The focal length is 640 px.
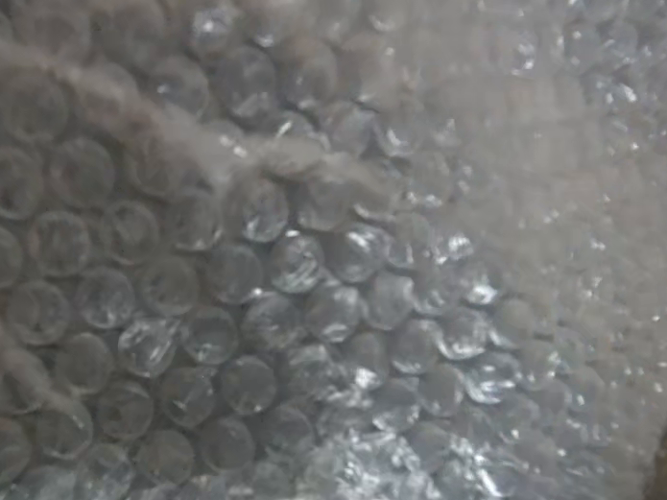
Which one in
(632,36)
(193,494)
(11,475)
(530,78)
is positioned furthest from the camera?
(632,36)

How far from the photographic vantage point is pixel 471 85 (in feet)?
0.48

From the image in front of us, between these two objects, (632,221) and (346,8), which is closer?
(346,8)

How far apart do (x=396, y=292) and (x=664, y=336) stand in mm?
93

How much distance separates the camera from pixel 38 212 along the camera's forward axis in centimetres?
9.1

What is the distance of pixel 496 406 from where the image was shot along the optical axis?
159mm

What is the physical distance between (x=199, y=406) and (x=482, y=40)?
0.292 feet

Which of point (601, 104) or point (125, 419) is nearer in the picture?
point (125, 419)

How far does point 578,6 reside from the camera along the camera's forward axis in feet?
0.53

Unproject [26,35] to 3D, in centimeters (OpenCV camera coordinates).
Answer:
(-4.5, -3.0, 8.9)

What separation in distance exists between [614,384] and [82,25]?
0.15m

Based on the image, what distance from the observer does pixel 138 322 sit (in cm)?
10.2

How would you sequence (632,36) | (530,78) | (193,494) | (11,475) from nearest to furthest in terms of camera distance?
(11,475) → (193,494) → (530,78) → (632,36)

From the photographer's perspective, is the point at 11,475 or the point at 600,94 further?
the point at 600,94

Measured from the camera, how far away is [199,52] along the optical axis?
106mm

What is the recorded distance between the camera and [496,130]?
0.494 feet

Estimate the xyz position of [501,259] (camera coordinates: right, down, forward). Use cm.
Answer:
(3.4, 0.3, 15.6)

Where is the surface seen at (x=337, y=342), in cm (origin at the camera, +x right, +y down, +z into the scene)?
(0.0, 1.7, 12.9)

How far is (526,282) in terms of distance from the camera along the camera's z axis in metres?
0.16

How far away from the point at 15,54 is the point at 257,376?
6.5 centimetres

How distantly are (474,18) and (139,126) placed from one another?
0.07 meters

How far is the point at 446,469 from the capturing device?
15.1cm

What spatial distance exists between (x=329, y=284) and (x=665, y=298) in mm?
108
